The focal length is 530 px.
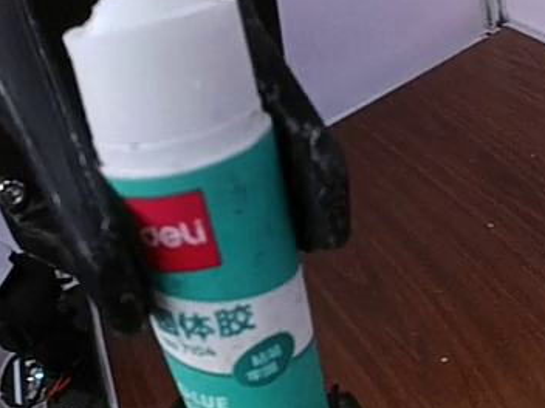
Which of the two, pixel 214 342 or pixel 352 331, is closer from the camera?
pixel 214 342

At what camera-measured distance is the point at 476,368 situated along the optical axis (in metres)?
0.405

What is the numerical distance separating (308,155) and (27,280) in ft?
1.540

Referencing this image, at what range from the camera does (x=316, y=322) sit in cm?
49.5

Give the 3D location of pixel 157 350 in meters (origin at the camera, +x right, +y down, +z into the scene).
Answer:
(-0.119, 0.155, 0.528)

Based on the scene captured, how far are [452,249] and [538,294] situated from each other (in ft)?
0.328

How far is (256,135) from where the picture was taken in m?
0.060

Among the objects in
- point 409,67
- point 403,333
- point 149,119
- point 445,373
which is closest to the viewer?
point 149,119

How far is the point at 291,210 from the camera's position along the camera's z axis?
0.069 m

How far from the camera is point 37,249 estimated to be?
0.097 meters

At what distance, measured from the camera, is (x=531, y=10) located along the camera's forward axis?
0.693 metres

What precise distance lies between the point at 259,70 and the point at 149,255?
0.030 m

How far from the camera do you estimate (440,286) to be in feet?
1.552

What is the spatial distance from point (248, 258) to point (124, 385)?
19.73 inches

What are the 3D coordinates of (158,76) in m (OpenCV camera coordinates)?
(-0.012, -0.013, 0.053)

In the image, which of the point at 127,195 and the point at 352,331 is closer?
the point at 127,195

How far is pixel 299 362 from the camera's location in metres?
0.073

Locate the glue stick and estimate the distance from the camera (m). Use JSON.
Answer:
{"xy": [200, 283], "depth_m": 0.063}
